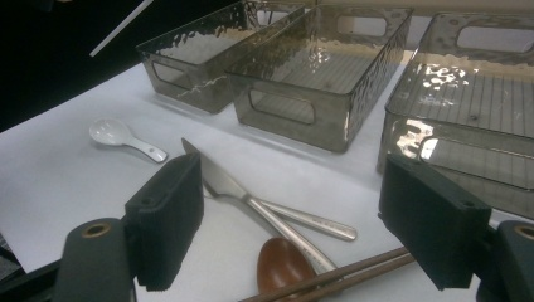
Prompt: If you read the photo like a line of Hebrew text, does the white ceramic spoon at x=110, y=132 come after or before the middle?
Response: After.

Prompt: Suppose the white ceramic spoon at x=110, y=132 and the brown spoon at x=284, y=267 swapped positions. From the camera's view, which side of the white ceramic spoon at x=110, y=132 would the brown spoon at x=284, y=267 sit on, right or left?
Response: Left.

Prompt: If the photo is revealed on screen with an upward wipe, which of the brown spoon at x=284, y=267 or the white ceramic spoon at x=110, y=132 shows up first?
Response: The brown spoon.

